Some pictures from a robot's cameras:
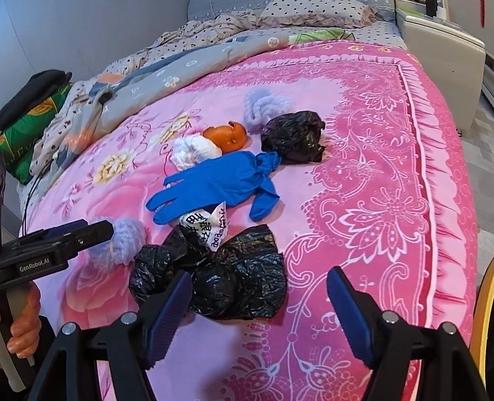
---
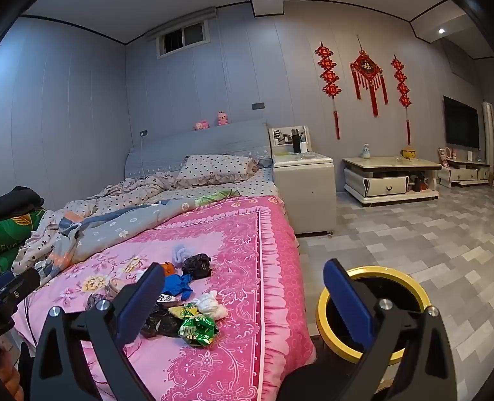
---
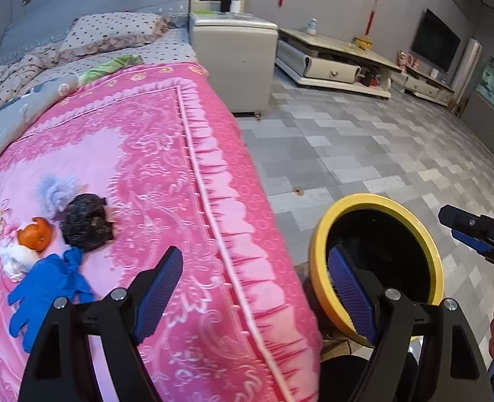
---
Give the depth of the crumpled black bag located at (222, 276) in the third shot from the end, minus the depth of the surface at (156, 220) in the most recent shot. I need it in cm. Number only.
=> -10.1
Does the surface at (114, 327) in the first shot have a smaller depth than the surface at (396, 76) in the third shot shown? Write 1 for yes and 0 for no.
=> 1
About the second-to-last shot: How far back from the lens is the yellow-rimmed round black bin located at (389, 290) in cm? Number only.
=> 37.0
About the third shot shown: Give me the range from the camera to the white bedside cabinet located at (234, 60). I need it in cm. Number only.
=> 101.8
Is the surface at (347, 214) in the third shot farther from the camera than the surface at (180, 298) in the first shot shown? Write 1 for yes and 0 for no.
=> 1
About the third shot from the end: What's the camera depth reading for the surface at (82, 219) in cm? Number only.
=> 22.7
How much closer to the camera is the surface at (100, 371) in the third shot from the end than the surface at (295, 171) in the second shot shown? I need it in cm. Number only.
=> 125.2
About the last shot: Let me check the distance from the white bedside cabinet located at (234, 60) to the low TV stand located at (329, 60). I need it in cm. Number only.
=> 111.6
